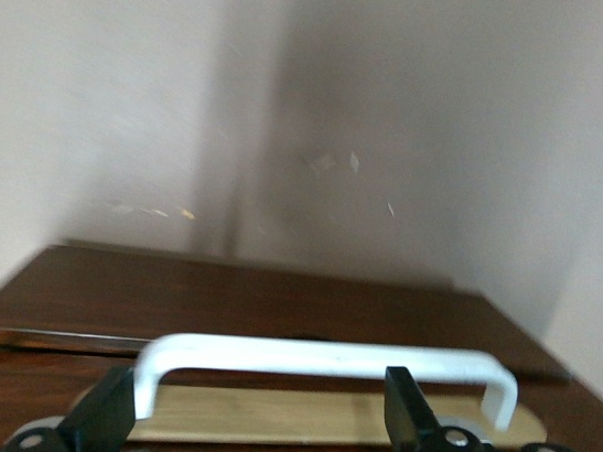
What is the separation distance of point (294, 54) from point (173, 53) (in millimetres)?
78

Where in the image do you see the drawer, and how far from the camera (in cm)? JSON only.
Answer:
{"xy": [261, 327], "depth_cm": 23.8}

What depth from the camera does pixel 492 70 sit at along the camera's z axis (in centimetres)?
30.6

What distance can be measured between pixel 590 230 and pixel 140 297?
1.176 ft

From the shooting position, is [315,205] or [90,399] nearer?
[90,399]

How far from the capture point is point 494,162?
329mm

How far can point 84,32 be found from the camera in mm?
253

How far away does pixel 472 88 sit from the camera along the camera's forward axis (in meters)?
0.31

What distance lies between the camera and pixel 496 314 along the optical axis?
1.045 feet

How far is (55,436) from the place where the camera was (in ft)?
0.35

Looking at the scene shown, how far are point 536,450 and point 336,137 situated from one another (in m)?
0.23

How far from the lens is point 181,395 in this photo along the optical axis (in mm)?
177

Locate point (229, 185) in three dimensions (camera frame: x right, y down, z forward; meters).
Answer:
(-0.051, -0.028, 0.299)

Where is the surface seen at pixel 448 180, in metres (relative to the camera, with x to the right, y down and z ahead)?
(0.111, -0.035, 0.327)

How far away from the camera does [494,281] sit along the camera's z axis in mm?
364

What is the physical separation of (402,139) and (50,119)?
0.24 metres

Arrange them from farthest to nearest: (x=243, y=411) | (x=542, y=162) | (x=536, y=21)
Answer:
(x=542, y=162) > (x=536, y=21) > (x=243, y=411)

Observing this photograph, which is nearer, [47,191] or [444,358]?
[444,358]
